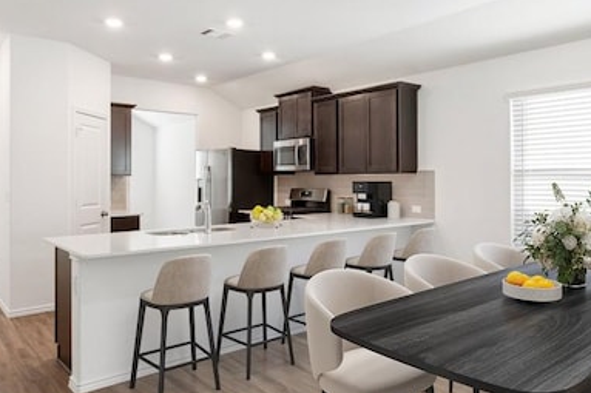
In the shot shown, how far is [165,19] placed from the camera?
13.8 feet

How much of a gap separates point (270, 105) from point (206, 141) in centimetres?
112

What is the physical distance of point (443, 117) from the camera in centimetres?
513

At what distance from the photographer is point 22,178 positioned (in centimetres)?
495

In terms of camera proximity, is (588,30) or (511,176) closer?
(588,30)

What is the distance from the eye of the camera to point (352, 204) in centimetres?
615

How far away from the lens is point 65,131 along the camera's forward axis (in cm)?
518

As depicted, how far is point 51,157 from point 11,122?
1.57 ft

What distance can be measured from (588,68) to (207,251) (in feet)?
11.6

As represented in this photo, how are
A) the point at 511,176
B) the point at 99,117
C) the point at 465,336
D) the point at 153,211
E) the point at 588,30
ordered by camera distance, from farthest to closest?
the point at 153,211, the point at 99,117, the point at 511,176, the point at 588,30, the point at 465,336

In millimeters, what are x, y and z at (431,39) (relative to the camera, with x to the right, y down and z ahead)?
(1290, -1491, 4434)

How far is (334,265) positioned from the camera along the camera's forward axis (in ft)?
12.5

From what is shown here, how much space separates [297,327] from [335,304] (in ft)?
6.92

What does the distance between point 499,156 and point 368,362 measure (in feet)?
10.2

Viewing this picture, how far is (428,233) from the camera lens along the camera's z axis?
4.76 metres

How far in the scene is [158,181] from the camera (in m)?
9.01

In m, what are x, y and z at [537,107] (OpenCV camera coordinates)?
(2.28, -0.84, 4.35)

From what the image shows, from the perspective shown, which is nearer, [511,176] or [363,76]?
[511,176]

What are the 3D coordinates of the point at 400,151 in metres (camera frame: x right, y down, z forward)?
(1.16, -0.49, 5.23)

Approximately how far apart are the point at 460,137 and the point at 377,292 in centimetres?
303

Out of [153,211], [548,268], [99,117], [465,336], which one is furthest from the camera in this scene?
[153,211]

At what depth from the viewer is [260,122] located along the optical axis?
7407 millimetres

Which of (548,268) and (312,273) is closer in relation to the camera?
(548,268)
